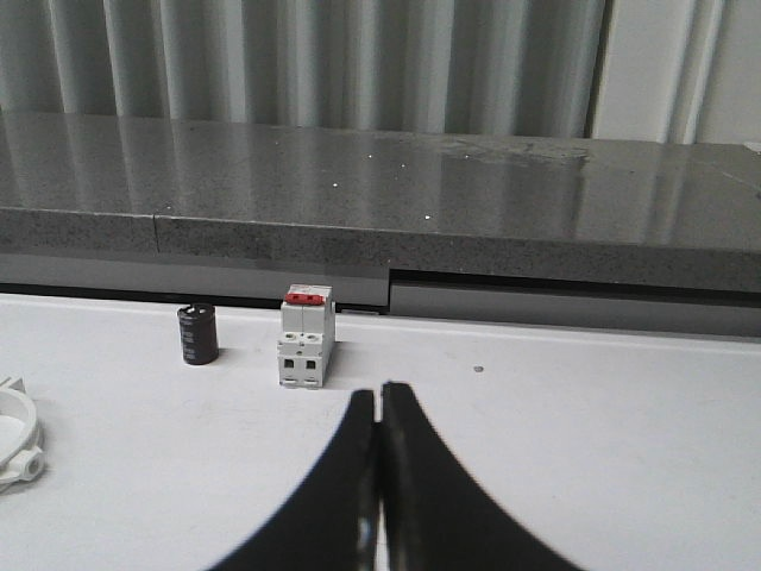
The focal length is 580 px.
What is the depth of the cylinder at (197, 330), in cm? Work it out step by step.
Real size: about 5.2 cm
Edges: (195, 303), (201, 364)
Size in the image = sqrt((201 - 195)^2 + (364 - 303)^2) = 61 px
Distance from the camera = focal length * real size / size in the image = 580 * 5.2 / 61 = 49.4 cm
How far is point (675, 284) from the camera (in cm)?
54.6
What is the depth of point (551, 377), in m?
0.506
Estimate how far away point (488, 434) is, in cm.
42.9
